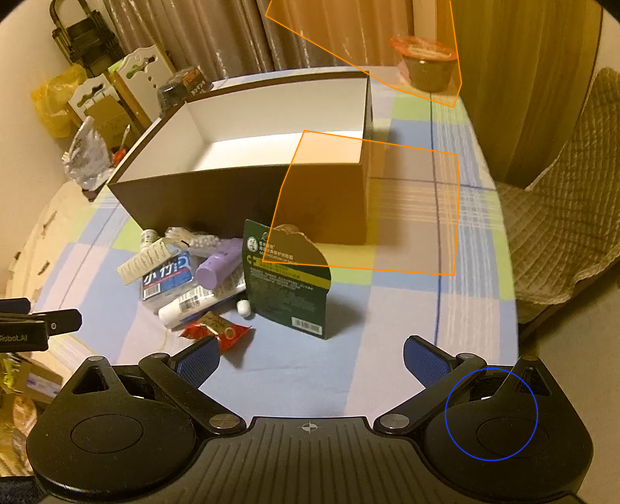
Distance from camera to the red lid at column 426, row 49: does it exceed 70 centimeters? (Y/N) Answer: N
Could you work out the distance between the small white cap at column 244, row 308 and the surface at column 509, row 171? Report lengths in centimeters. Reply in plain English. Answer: ~97.8 centimeters
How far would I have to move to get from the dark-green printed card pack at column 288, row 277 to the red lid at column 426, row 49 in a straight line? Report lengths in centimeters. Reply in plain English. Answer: Roughly 57.4 centimeters.
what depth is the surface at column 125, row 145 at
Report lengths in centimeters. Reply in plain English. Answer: The camera is 112.1 centimeters from the surface at column 125, row 145.
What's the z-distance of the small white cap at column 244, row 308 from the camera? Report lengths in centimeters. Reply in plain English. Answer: About 30.2 centimeters.
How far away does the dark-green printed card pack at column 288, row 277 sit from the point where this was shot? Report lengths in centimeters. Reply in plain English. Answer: That's 25.2 centimeters.
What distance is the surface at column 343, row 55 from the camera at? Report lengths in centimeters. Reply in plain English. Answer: It's 130.4 centimeters away.
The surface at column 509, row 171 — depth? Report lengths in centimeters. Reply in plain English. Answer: It's about 78.3 centimeters away.
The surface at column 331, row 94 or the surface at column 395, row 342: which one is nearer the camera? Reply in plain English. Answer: The surface at column 395, row 342 is closer.
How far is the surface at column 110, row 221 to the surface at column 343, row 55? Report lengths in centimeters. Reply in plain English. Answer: The distance is about 150.5 centimeters.
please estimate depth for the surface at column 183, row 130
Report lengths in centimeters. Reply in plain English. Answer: Roughly 46.0 centimeters from the viewpoint.
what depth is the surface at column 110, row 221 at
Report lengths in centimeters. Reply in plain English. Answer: I'd say 47.0 centimeters.
